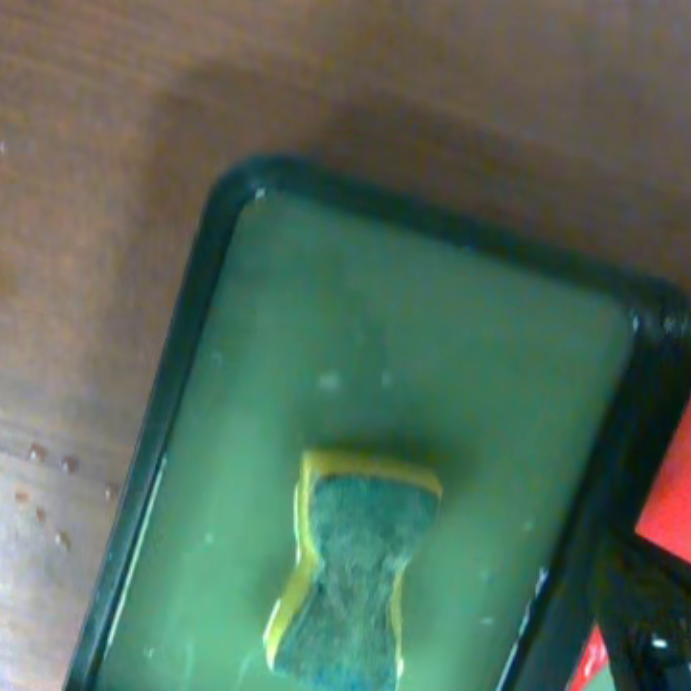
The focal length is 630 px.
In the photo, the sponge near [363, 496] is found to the right of the gripper.
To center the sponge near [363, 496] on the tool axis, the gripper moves 28 mm to the right and 87 mm down.
